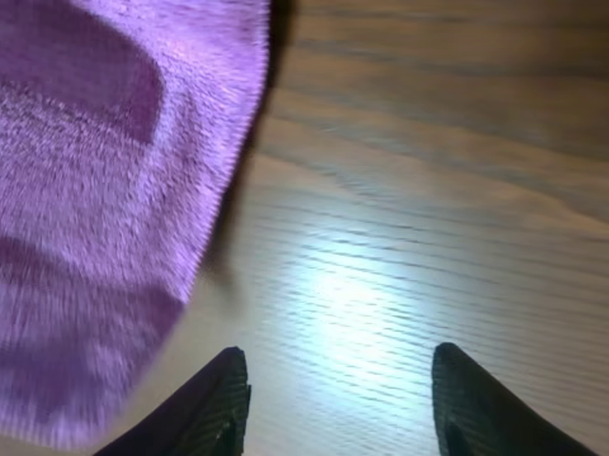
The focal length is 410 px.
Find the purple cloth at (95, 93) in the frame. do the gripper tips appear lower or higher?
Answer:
lower
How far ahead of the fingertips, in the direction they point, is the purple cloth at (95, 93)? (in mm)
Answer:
138
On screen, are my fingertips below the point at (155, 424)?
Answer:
no
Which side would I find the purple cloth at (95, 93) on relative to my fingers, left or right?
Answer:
left
